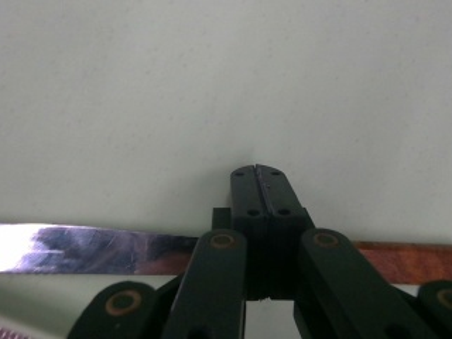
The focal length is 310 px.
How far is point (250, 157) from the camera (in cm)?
11.8
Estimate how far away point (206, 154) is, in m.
0.118
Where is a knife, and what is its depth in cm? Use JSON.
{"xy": [58, 247], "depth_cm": 10.8}
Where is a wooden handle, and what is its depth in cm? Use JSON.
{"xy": [418, 259], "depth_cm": 12.2}
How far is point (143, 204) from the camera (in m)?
0.114
